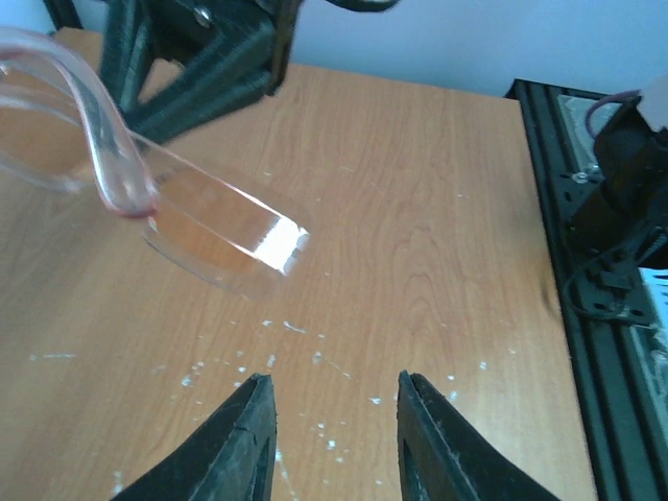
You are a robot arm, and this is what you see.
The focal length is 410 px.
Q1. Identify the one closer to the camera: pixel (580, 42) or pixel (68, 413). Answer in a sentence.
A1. Between pixel (580, 42) and pixel (68, 413), the one more in the foreground is pixel (68, 413).

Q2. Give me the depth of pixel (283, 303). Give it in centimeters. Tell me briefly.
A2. The camera depth at pixel (283, 303) is 36.9 centimeters.

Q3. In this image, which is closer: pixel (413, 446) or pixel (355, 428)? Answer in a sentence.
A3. From the camera's viewpoint, the closer of pixel (413, 446) and pixel (355, 428) is pixel (413, 446).

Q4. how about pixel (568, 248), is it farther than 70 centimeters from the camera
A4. No

